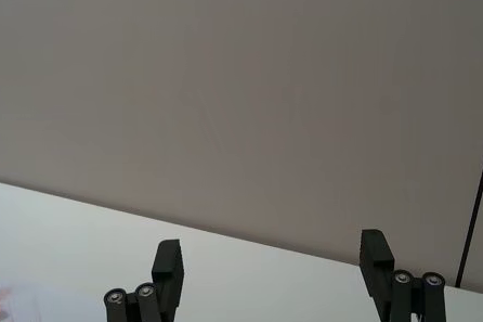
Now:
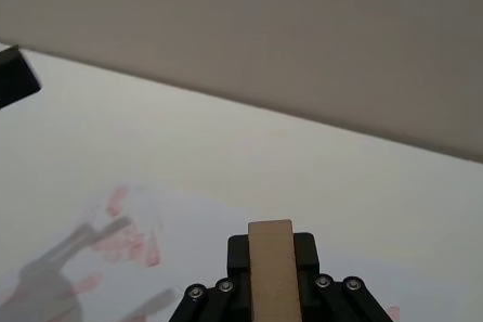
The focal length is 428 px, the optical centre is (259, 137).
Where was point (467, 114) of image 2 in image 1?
[299, 215]
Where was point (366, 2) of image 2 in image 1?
[221, 132]
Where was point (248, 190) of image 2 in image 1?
[124, 283]
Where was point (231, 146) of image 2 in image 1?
[112, 248]
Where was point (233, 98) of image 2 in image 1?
[119, 207]
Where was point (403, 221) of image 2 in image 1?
[250, 301]
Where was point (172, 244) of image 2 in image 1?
out of view
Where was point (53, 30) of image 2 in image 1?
out of view
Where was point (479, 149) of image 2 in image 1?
[311, 243]
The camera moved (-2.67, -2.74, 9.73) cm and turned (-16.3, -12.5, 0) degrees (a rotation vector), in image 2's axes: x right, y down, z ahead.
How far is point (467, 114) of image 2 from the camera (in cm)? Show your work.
In image 1: (299, 215)
Lens distortion: small
Without the rotation = (299, 215) rotated by (16.3, 12.5, 0) degrees = (396, 92)
Parallax in x = 396 - 467 = -71 px
Pixels from centre = 396 - 259 = 137 px
Depth = (focal length * move right - pixels from centre * move ahead) / parallax = (428 * (-2.67) - 137 * 9.73) / (-71) = (-1142.76 - 1333.01) / (-71) = -2475.77 / (-71) = 34.9 cm
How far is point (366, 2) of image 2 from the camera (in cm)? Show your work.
In image 1: (221, 132)
Lens distortion: small
Without the rotation = (221, 132) rotated by (16.3, 12.5, 0) degrees = (316, 6)
Parallax in x = 316 - 366 = -50 px
Pixels from centre = 316 - 259 = 57 px
Depth = (focal length * move right - pixels from centre * move ahead) / parallax = (428 * (-2.67) - 57 * 9.73) / (-50) = (-1142.76 - 554.61) / (-50) = -1697.37 / (-50) = 33.9 cm
